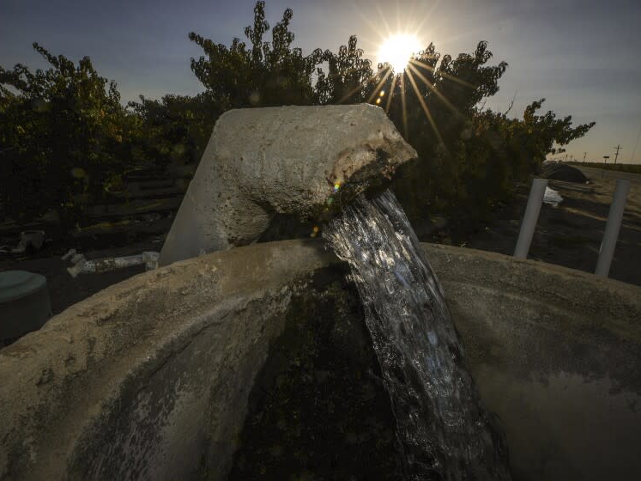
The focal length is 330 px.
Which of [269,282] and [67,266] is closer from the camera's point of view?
[269,282]

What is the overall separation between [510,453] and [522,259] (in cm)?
127

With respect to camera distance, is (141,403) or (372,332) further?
(372,332)

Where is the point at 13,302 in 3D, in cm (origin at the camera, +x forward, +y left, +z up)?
(259, 249, -50)

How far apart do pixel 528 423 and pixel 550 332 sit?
638mm

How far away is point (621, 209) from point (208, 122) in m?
5.41

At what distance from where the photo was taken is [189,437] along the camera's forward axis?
1495 mm

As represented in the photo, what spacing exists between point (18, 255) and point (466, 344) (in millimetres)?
6750

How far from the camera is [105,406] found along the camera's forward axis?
1002mm

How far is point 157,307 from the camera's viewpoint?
1.30 meters

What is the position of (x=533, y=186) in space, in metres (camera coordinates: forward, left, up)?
(3.65, -2.31, 0.58)

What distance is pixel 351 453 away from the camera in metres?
2.28

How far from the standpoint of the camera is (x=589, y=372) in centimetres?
194

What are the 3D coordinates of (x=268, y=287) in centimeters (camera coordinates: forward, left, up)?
(181, 29, -26)

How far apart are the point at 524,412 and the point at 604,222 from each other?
9.00m

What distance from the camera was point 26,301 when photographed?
8.71ft

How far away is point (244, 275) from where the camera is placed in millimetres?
1712

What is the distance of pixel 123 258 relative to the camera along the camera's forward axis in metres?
3.66

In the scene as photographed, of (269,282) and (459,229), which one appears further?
(459,229)

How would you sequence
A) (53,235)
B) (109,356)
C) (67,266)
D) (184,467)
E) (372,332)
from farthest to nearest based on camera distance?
(53,235) → (67,266) → (372,332) → (184,467) → (109,356)

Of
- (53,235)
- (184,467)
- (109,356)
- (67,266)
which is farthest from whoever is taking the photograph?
(53,235)

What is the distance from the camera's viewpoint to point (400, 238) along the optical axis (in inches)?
75.8

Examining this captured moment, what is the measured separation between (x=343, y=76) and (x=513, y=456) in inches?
236
